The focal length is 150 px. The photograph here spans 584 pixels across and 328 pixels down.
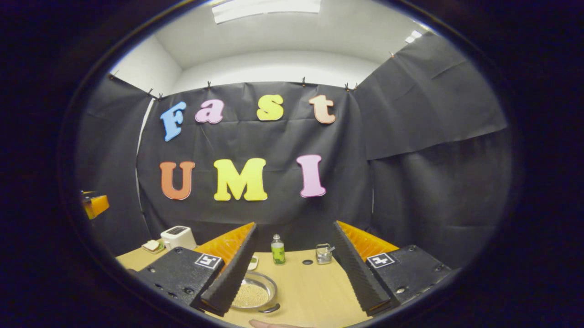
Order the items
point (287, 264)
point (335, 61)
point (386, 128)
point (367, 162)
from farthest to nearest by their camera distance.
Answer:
point (335, 61), point (367, 162), point (386, 128), point (287, 264)

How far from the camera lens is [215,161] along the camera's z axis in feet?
2.959

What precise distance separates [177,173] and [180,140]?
27.5 centimetres

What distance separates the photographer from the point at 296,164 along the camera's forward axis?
0.968m

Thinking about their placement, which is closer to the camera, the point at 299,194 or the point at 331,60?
the point at 299,194

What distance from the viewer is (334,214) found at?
0.935 m

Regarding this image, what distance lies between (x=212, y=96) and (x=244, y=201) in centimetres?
97.4

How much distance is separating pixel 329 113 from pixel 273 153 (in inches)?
21.77

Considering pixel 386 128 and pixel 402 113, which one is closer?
pixel 402 113

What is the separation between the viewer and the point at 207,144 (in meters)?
0.899

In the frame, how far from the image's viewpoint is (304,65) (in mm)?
1221

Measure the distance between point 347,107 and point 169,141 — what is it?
1.431m

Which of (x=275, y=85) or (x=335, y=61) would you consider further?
(x=335, y=61)

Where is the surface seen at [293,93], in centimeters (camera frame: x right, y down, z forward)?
(-0.2, -68.8, 105.4)

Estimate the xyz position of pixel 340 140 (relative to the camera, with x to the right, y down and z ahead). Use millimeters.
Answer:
(336, -221, 1002)

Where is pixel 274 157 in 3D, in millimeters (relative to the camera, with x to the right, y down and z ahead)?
(-125, -73, 959)

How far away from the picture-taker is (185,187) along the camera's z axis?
2.682 ft

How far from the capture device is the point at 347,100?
41.65 inches

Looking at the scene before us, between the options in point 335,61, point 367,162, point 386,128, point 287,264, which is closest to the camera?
point 287,264

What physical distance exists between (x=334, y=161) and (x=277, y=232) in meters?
0.666

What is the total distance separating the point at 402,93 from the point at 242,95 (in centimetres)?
113.5

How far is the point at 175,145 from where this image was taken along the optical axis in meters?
0.816

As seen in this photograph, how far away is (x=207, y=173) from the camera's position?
2.892 ft
